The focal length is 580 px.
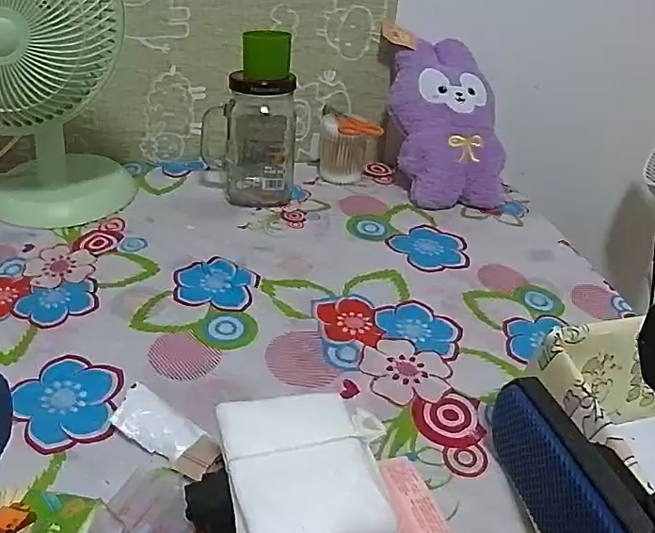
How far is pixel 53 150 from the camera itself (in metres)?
0.57

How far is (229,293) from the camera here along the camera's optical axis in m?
0.48

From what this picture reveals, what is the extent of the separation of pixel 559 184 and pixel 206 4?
591mm

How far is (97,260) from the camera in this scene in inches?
19.88

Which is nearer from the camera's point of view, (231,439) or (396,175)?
(231,439)

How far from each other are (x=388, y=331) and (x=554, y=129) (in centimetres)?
52.7

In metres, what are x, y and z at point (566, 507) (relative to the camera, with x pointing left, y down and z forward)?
(-0.038, 0.038, 0.079)

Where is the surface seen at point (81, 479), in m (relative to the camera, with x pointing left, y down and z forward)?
(0.139, 0.129, 0.302)

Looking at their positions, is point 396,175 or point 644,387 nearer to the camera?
point 644,387

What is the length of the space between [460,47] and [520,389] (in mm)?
680

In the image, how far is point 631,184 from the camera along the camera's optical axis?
0.89 meters

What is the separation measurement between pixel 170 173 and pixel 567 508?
667mm

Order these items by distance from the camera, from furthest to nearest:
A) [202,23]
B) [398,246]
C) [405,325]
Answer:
1. [202,23]
2. [398,246]
3. [405,325]

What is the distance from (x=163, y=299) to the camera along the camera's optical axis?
1.524ft

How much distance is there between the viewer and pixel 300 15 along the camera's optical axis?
66.5 cm

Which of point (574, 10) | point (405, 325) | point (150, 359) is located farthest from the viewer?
point (574, 10)

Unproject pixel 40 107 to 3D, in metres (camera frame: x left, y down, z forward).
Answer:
(0.258, -0.141, 0.464)

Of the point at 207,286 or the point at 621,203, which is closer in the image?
the point at 207,286

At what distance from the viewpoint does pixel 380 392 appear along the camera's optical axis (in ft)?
1.30

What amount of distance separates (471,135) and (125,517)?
0.55 m

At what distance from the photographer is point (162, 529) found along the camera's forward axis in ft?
0.92

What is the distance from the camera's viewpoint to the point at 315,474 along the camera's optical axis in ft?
0.80

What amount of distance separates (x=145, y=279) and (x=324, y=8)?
40.6 centimetres
